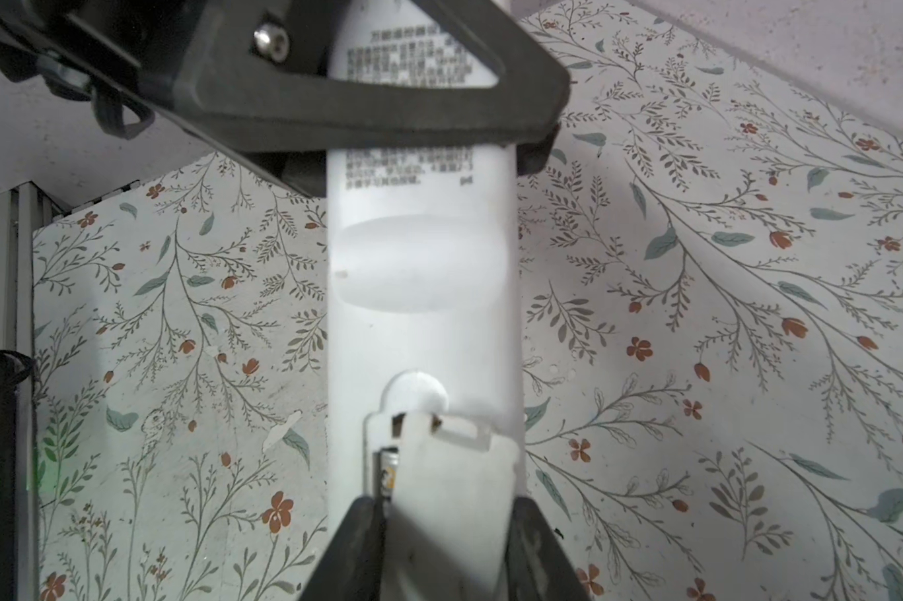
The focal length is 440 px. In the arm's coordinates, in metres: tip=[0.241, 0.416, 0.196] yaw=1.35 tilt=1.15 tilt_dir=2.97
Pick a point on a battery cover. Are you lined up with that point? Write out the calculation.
Battery cover: pixel (457, 477)
Going straight down, the gripper lands at: (439, 524)
Offset right in the picture ≈ 0.005 m
Offset up in the picture ≈ 0.005 m
Picture right, in the arm's axes = (cos(yaw), sin(yaw)) = (cos(1.35), sin(1.35)) = (0.219, 0.976)
Picture up, in the arm's axes = (-sin(yaw), cos(yaw)) = (-0.976, 0.219)
Move = offset right · picture right + offset up · picture up = 0.005 · (0.219, 0.976) + 0.005 · (-0.976, 0.219) = (-0.004, 0.006) m
New position = tip + move = (0.241, 0.416) + (-0.004, 0.006) = (0.237, 0.422) m
Length of the move = √((-0.004)² + 0.006²) = 0.007 m
Lined up (within 0.02 m)? 0.007 < 0.02, so yes
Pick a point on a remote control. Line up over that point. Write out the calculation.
Remote control: pixel (422, 298)
Going straight down, the gripper lands at: (439, 524)
Offset right in the picture ≈ 0.000 m
Offset up in the picture ≈ 0.038 m
Picture right, in the arm's axes = (cos(yaw), sin(yaw)) = (cos(1.35), sin(1.35)) = (0.219, 0.976)
Picture up, in the arm's axes = (-sin(yaw), cos(yaw)) = (-0.976, 0.219)
Move = offset right · picture right + offset up · picture up = 0.000 · (0.219, 0.976) + 0.038 · (-0.976, 0.219) = (-0.037, 0.008) m
New position = tip + move = (0.241, 0.416) + (-0.037, 0.008) = (0.204, 0.424) m
Length of the move = √((-0.037)² + 0.008²) = 0.038 m
Lined up before the move (within 0.02 m)? 0.038 ≥ 0.02, so no
